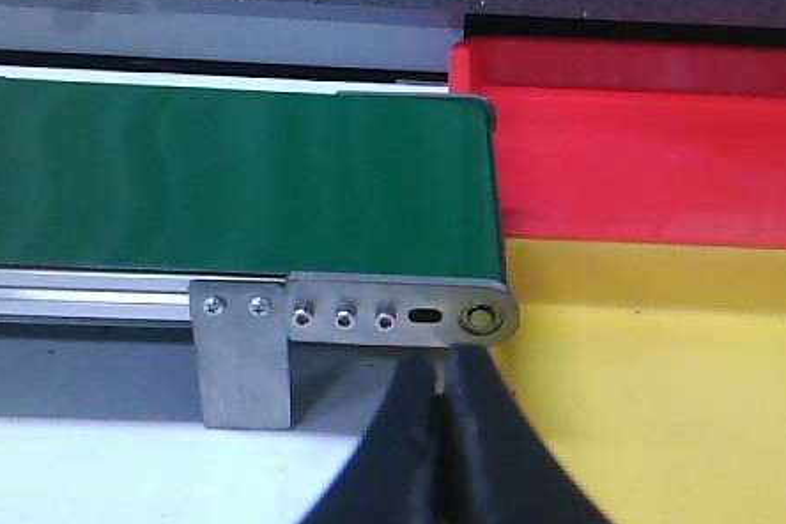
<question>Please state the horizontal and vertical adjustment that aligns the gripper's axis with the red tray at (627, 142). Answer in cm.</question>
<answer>Move 11.2 centimeters right and 9.8 centimeters down.</answer>
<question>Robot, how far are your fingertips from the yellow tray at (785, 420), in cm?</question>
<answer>Distance is 27.0 centimeters.</answer>
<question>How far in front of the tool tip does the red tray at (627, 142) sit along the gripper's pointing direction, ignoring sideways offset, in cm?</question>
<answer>Something like 42.1 centimeters.</answer>
